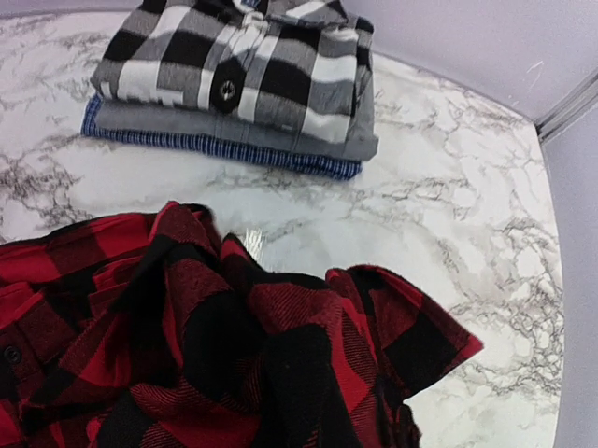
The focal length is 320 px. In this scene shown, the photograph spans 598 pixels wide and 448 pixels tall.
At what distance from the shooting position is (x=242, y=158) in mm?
294

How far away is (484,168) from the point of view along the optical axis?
360mm

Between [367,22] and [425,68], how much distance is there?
0.15 metres

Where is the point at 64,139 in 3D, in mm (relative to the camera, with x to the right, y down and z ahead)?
(-248, -90, 285)

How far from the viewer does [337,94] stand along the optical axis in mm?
239

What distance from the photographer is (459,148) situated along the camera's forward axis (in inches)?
14.30

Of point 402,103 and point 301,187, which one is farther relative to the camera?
point 402,103

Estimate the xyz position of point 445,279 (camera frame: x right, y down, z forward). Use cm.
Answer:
(15.5, 5.9, 29.6)

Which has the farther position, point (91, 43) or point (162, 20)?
point (91, 43)

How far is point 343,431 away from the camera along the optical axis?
0.195ft

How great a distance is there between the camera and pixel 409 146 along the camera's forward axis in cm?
34.8

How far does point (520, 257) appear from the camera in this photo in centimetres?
32.3

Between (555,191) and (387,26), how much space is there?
392mm

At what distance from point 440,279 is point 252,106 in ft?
0.78

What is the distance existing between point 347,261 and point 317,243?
0.03 m

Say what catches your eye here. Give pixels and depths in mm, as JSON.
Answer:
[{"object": "grey shirt", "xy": [234, 131], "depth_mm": 263}]

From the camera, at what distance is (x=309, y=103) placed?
236 millimetres
